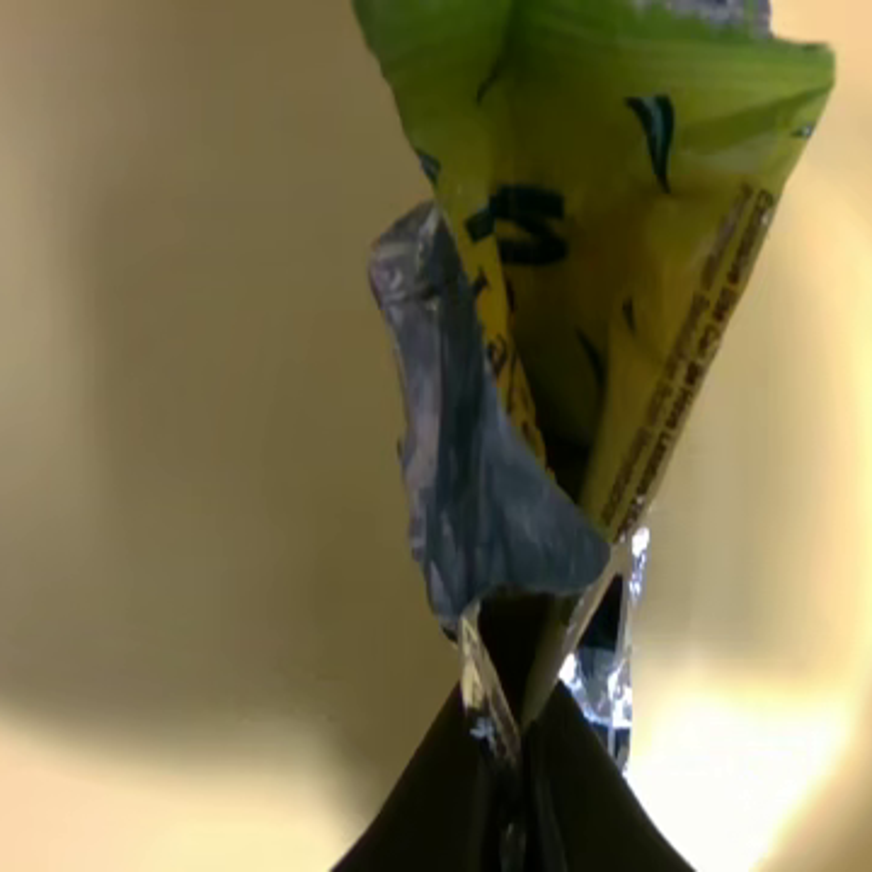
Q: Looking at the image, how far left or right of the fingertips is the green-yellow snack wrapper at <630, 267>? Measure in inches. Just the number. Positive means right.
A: 0.5
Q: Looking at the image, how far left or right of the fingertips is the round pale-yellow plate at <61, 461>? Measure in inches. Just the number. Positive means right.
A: -2.2
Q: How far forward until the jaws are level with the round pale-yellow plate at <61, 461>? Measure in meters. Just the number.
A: 0.017
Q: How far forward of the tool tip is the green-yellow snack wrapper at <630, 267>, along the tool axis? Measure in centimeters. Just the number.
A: 0.8
